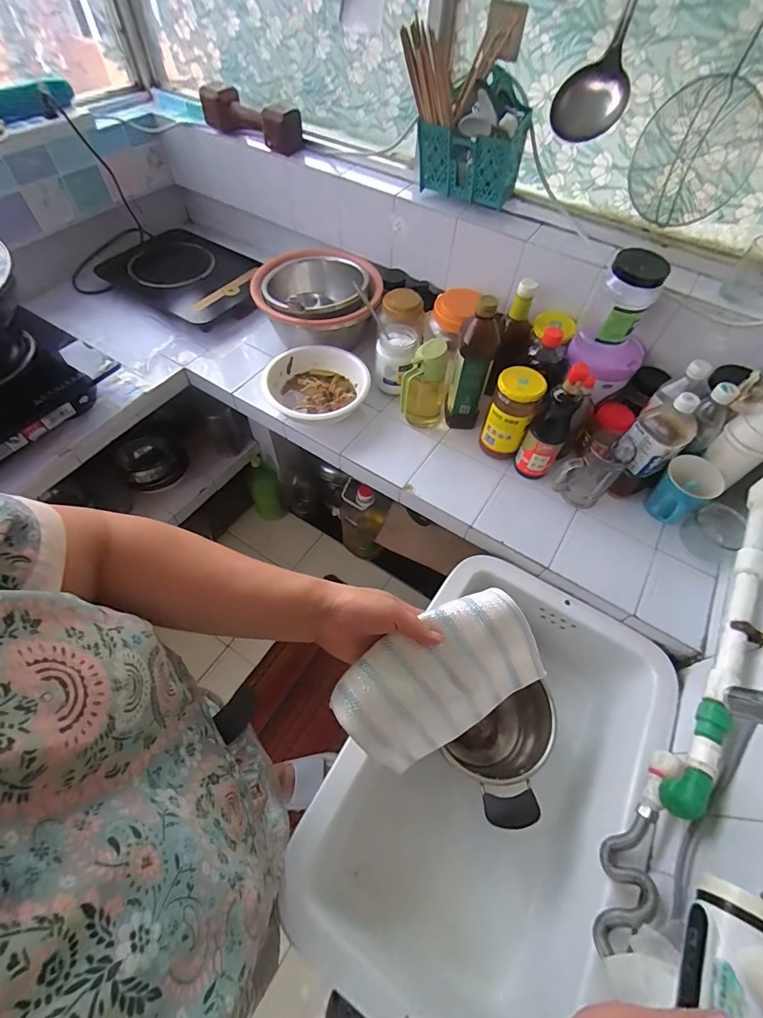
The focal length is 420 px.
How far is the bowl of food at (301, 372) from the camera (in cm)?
90.3
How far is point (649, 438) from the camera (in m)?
0.70
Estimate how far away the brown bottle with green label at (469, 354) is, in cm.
81.3
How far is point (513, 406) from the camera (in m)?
0.76
